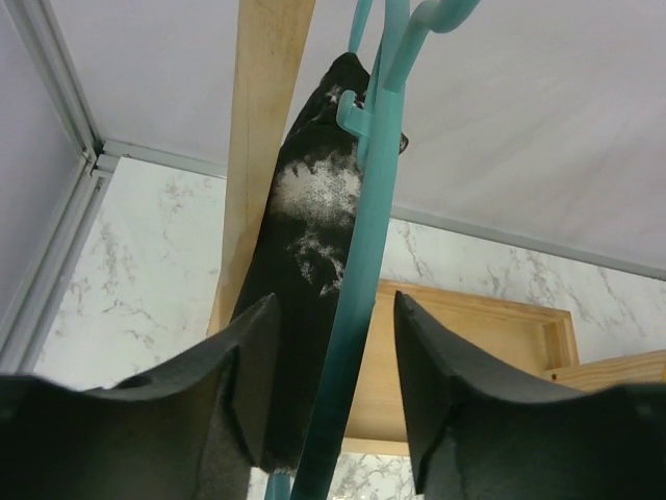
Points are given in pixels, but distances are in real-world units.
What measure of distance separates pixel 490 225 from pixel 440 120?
0.993 feet

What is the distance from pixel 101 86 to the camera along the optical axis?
0.556 metres

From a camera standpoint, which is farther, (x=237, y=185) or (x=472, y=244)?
(x=472, y=244)

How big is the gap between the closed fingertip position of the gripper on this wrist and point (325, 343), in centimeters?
4.3

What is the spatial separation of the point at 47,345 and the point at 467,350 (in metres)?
0.572

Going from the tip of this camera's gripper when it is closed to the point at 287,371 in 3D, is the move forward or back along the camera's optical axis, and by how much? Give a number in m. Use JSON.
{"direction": "forward", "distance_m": 0.031}

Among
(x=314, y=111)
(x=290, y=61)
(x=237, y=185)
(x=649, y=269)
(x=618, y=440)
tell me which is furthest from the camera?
(x=649, y=269)

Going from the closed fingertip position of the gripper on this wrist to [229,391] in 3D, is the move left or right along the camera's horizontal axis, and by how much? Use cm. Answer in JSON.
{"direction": "left", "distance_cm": 2.1}

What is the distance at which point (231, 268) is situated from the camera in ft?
0.731

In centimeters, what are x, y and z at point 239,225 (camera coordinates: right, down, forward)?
(-4.6, -1.2, 19.0)

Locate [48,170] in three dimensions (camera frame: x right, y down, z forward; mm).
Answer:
(-410, -115, 568)

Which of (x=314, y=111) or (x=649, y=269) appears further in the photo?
(x=649, y=269)

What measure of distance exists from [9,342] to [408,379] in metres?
0.580

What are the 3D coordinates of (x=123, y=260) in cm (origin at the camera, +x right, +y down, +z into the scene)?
(-30.3, 1.3, 56.9)

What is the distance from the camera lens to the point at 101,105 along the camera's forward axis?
23.18 inches

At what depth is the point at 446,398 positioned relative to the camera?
0.244 feet

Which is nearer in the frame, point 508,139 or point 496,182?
point 508,139

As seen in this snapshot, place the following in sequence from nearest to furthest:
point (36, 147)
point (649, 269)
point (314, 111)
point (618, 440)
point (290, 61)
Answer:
point (618, 440) < point (290, 61) < point (314, 111) < point (36, 147) < point (649, 269)

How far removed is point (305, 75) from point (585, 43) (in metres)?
0.319

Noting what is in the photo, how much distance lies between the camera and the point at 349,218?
212 millimetres

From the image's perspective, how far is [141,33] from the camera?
0.478m

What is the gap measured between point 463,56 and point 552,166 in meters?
0.257

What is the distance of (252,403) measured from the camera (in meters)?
0.104

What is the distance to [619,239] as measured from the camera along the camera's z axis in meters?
0.787

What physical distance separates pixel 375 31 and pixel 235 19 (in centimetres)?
15.6

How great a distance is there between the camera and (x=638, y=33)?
42.7 cm

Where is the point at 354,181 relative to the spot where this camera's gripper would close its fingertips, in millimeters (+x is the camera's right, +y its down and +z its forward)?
(10, -56, 72)
